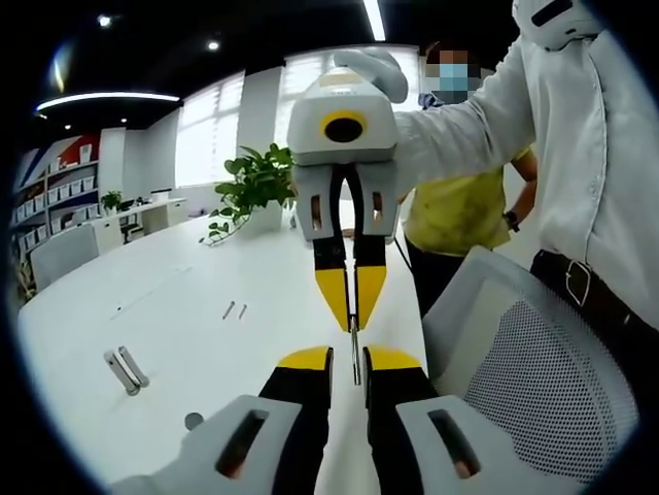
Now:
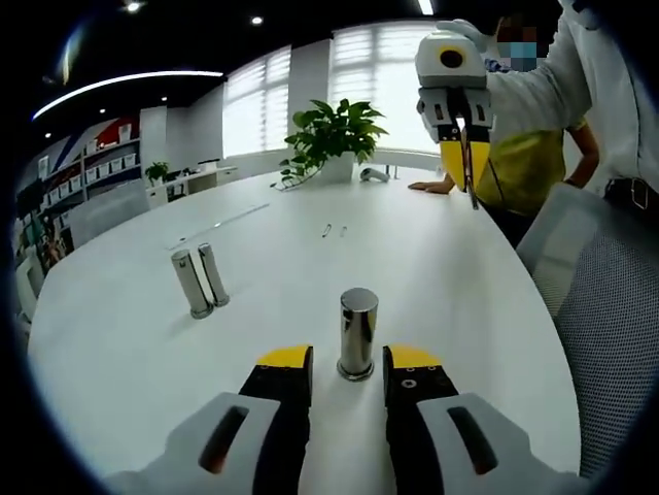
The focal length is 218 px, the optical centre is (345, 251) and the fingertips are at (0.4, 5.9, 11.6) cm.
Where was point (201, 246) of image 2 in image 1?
[120, 350]
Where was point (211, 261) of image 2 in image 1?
[130, 358]
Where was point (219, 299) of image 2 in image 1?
[142, 381]
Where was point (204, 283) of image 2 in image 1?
[128, 371]
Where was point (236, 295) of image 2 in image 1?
[154, 378]
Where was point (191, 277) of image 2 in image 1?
[118, 369]
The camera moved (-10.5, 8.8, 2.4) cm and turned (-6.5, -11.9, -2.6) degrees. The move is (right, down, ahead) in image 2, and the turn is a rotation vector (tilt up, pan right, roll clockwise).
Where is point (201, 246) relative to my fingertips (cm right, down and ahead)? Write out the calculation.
Same point in image 1: (120, 350)
Lens distortion: too large to triangulate
Depth by eye ≈ 16.4 cm
Right of the camera ≈ -12.8 cm
Down from the camera ≈ -0.4 cm
From the fingertips = (right, down, depth) - fingertips = (-12.8, -0.4, 16.4) - (0.4, 5.9, 11.6) = (-13.2, -6.3, 4.8) cm
Is that point where the fingertips would close? no
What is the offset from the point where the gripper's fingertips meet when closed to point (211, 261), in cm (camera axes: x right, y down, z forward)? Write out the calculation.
Same point in image 1: (130, 358)
Lens distortion: too large to triangulate
Depth by eye ≈ 17.2 cm
Right of the camera ≈ -12.2 cm
Down from the camera ≈ 0.9 cm
From the fingertips = (right, down, depth) - fingertips = (-12.2, 0.9, 17.2) - (0.4, 5.9, 11.6) = (-12.6, -5.0, 5.6) cm
Is that point where the fingertips would close? no
